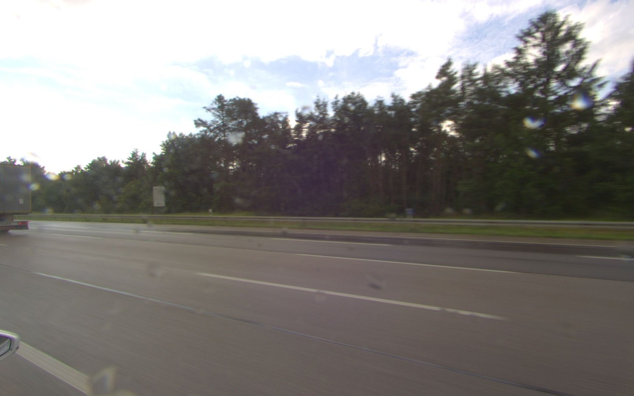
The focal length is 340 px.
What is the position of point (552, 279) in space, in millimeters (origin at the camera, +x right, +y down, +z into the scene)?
(5008, 1655, 7088)

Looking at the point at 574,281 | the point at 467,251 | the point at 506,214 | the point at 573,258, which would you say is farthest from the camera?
the point at 506,214

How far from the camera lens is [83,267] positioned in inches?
339

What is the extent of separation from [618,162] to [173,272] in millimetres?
32449

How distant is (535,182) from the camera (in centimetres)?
2452

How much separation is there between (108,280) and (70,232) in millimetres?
17748

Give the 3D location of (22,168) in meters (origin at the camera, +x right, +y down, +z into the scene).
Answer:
(-17.20, -1.68, 19.55)

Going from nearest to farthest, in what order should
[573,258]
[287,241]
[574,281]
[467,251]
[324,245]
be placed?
[574,281]
[573,258]
[467,251]
[324,245]
[287,241]

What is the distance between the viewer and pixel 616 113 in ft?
70.5

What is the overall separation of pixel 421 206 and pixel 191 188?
34314mm

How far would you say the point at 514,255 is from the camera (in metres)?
10.4

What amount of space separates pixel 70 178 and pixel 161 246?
12.8 m

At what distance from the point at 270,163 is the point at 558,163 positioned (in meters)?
27.7

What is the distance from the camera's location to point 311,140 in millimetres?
39224

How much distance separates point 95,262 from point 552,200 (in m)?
28.6

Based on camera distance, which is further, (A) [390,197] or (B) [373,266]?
(A) [390,197]

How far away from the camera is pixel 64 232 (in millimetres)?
20800

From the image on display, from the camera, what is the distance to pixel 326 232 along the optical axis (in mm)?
20459

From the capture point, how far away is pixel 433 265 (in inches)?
347

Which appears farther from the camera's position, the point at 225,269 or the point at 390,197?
the point at 390,197

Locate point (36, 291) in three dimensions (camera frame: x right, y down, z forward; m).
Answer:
(-5.15, 1.65, 6.09)

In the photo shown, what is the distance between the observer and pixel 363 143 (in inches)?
1503

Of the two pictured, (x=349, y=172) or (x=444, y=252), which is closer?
(x=444, y=252)
